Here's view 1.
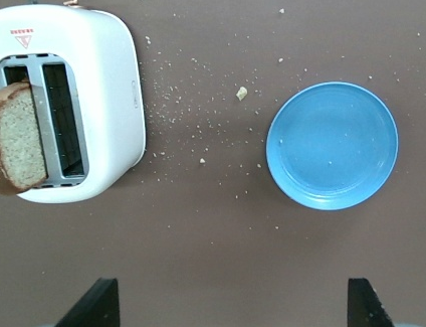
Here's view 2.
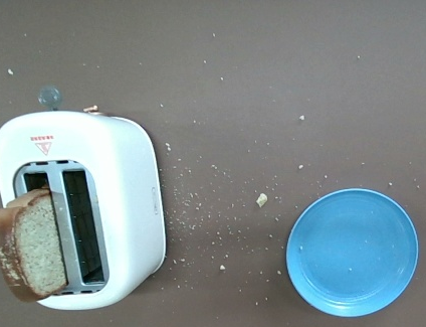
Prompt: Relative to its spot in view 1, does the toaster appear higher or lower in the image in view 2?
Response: Lower

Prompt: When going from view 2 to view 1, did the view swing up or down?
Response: Down

